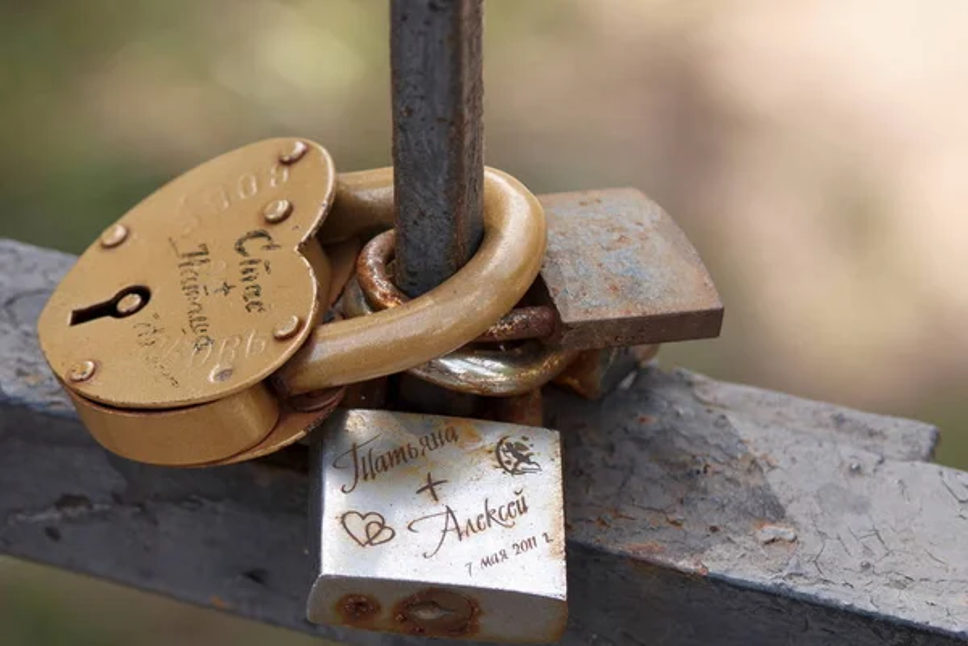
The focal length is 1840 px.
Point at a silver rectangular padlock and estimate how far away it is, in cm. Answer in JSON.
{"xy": [439, 527], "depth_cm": 36.2}
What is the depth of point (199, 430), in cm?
36.6
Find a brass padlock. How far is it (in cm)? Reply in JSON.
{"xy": [257, 304], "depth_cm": 37.3}
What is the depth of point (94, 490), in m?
0.429
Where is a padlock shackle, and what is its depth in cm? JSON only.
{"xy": [434, 307], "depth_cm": 35.5}
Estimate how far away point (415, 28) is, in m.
0.321
